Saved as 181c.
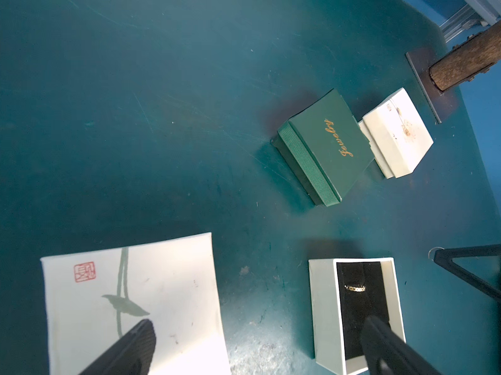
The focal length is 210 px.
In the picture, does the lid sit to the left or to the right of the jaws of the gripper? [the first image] Left
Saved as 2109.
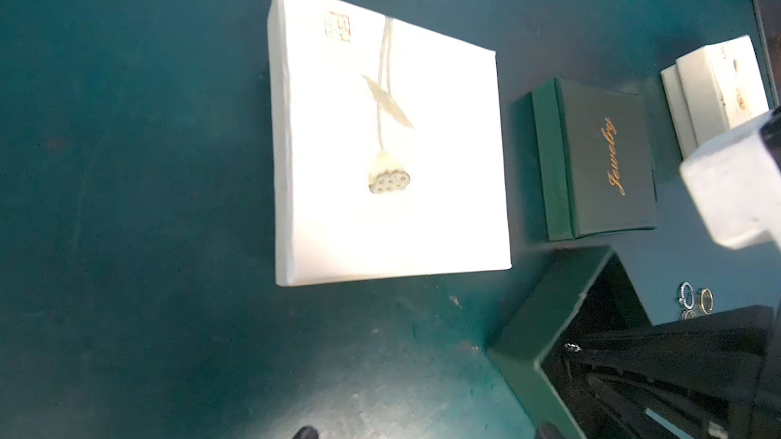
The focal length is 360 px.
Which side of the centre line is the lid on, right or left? Right
